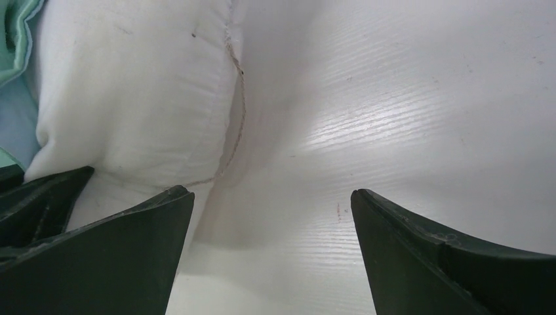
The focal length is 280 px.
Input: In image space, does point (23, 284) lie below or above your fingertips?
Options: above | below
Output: below
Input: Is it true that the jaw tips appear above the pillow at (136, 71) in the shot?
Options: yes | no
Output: no
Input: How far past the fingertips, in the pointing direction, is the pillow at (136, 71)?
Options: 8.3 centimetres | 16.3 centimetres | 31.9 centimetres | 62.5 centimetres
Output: 8.3 centimetres
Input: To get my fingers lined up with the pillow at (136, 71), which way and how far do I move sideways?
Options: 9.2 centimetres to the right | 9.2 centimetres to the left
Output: 9.2 centimetres to the left
